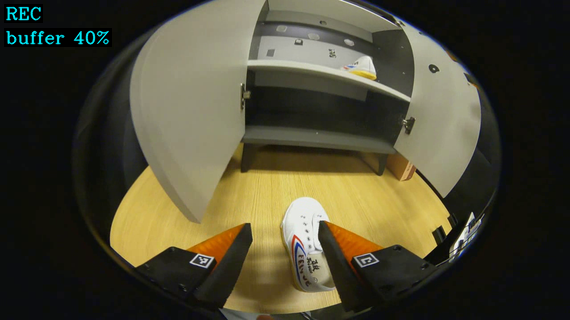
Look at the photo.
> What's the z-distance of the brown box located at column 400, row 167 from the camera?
~429mm
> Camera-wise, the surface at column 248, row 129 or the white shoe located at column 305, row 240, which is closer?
the white shoe located at column 305, row 240
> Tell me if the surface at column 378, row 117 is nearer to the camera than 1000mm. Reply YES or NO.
YES
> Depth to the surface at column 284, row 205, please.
~339mm
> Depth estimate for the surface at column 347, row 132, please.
~450mm
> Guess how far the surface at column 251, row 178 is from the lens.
~410mm
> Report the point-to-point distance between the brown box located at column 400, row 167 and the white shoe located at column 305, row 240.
~496mm
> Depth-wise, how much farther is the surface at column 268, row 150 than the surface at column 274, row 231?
~278mm
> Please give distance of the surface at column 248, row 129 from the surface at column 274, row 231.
~307mm
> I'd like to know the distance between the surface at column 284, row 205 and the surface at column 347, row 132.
~341mm
